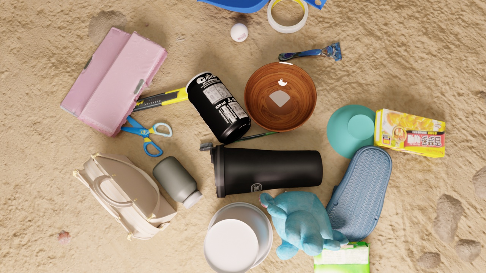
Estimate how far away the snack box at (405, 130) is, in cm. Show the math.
Opposite edges: (374, 126), (444, 141)
True size across the view ≈ 14.5 cm
Size in pixels = √((444 − 374)² + (141 − 126)²) = 72 px
Focal length ≈ 350 px
Distance = focal length × true size ÷ size in pixels = 350 × 14.5 ÷ 72 = 70.5 cm
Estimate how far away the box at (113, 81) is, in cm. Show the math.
Opposite edges: (142, 36), (85, 124)
True size across the view ≈ 23.3 cm
Size in pixels = √((142 − 85)² + (124 − 36)²) = 105 px
Distance = focal length × true size ÷ size in pixels = 350 × 23.3 ÷ 105 = 77.7 cm
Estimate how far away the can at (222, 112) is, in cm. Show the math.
Opposite edges: (195, 76), (240, 138)
True size across the view ≈ 16.1 cm
Size in pixels = √((240 − 195)² + (138 − 76)²) = 77 px
Distance = focal length × true size ÷ size in pixels = 350 × 16.1 ÷ 77 = 73.2 cm
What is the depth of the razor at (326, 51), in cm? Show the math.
Opposite edges: (278, 59), (340, 47)
True size across the view ≈ 14.1 cm
Size in pixels = √((340 − 278)² + (59 − 47)²) = 63 px
Distance = focal length × true size ÷ size in pixels = 350 × 14.1 ÷ 63 = 78.3 cm
